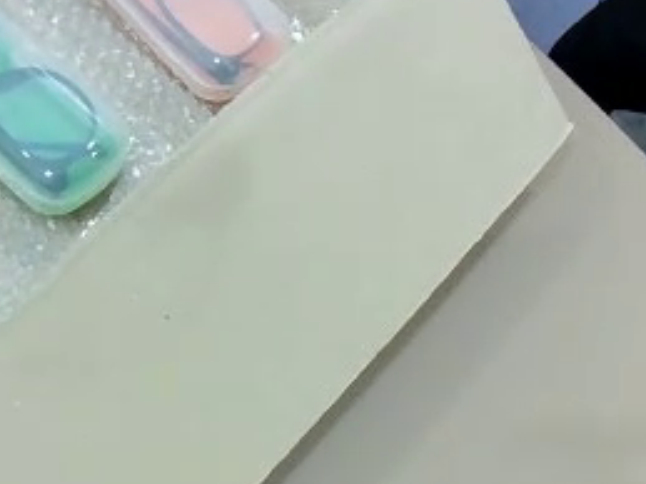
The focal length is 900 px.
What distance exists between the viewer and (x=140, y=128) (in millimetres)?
449

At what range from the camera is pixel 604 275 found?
0.49 meters

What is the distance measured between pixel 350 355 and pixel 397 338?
5.4cm

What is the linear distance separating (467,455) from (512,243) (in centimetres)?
12.0

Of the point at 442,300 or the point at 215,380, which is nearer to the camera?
the point at 215,380

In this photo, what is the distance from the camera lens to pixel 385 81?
15.98 inches

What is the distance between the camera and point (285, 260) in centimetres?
38.2

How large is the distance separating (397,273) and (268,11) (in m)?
0.16

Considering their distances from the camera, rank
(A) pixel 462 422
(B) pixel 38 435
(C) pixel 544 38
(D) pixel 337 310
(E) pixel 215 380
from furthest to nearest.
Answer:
(C) pixel 544 38 > (A) pixel 462 422 > (D) pixel 337 310 > (E) pixel 215 380 > (B) pixel 38 435

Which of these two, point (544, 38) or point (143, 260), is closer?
point (143, 260)

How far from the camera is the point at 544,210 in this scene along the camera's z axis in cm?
49.8

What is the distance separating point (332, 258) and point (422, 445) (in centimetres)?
11.0

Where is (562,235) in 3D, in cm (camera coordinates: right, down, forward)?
(13.4, -0.6, 49.5)

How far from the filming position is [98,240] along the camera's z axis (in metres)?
0.34

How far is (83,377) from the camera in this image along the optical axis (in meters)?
0.34

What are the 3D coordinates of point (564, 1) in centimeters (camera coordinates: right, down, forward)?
(49.5, -50.2, 177.3)

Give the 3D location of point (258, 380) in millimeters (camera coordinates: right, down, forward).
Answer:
(-27, 58, 378)

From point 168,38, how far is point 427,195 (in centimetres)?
15.3

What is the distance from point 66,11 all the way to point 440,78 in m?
0.20

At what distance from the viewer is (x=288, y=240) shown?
38.2 cm

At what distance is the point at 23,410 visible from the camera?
1.058ft

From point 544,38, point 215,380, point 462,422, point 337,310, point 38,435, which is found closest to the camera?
point 38,435

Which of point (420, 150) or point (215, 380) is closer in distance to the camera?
point (215, 380)
